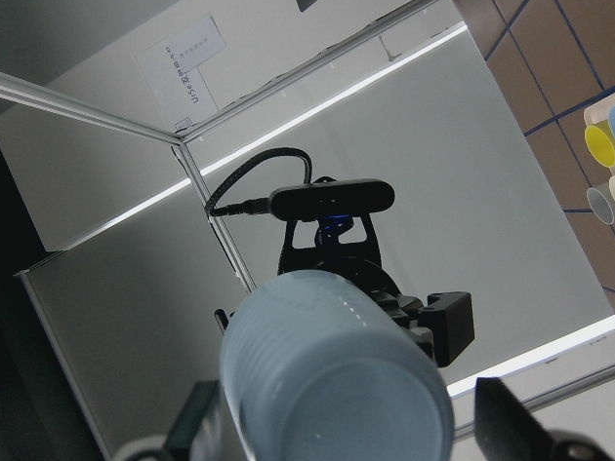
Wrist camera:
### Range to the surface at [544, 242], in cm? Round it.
235cm

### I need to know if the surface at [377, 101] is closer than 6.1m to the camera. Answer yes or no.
Yes

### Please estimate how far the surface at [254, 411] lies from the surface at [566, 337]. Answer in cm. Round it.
265cm

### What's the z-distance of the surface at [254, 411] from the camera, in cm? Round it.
13cm

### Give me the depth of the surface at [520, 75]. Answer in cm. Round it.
108cm

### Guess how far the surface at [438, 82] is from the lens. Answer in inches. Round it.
95in

